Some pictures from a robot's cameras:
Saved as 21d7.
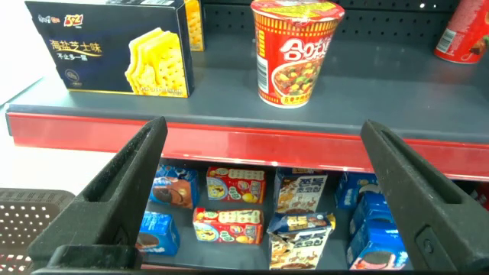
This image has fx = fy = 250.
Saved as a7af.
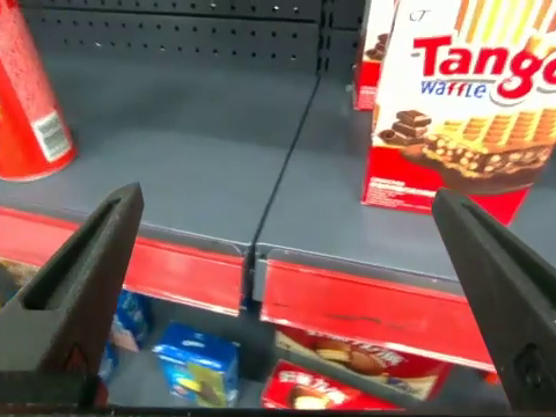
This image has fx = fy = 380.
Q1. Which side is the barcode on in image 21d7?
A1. right

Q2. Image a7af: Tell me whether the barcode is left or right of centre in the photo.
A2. left

